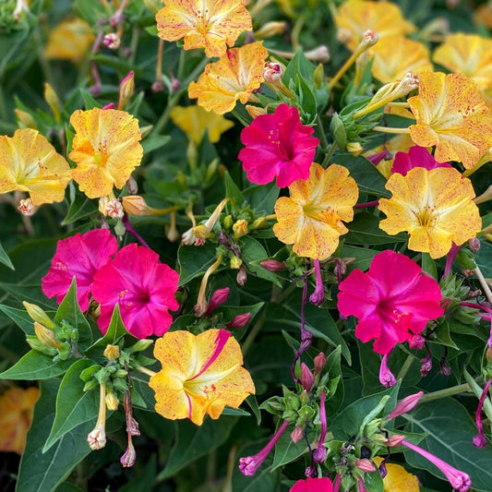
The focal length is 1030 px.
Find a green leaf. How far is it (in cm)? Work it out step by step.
Position in the image: (73, 403)
Edges: (45, 451), (88, 359)
Apparent size = sqrt((88 - 45)**2 + (451 - 359)**2) = 102 px
Actual size ~ 3.7 cm
Distance from the camera = focal length * actual size / apparent size = 1030 * 3.7 / 102 = 37.4 cm
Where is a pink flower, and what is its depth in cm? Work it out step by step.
Position in the image: (390, 300)
Edges: (339, 310), (439, 291)
Apparent size = sqrt((439 - 339)**2 + (310 - 291)**2) = 102 px
Actual size ~ 3.8 cm
Distance from the camera = focal length * actual size / apparent size = 1030 * 3.8 / 102 = 38.4 cm
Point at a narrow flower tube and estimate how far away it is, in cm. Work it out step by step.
Position in the image: (445, 468)
Edges: (402, 440), (469, 487)
Apparent size = sqrt((469 - 402)**2 + (487 - 440)**2) = 82 px
Actual size ~ 2.9 cm
Distance from the camera = focal length * actual size / apparent size = 1030 * 2.9 / 82 = 36.4 cm
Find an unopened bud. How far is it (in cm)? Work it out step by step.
Position in the image: (126, 90)
Edges: (120, 109), (132, 70)
Apparent size = sqrt((132 - 120)**2 + (109 - 70)**2) = 41 px
Actual size ~ 1.7 cm
Distance from the camera = focal length * actual size / apparent size = 1030 * 1.7 / 41 = 42.7 cm
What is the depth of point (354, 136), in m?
0.405
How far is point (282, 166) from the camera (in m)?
0.386
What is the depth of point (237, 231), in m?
0.404
